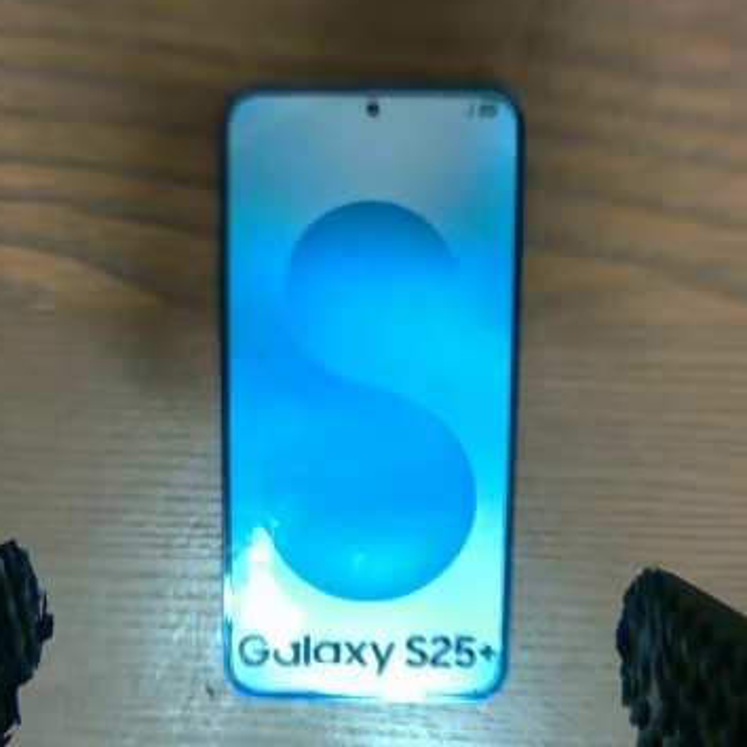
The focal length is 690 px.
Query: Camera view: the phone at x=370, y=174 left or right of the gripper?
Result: right
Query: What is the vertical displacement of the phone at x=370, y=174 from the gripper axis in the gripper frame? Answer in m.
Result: up 0.041
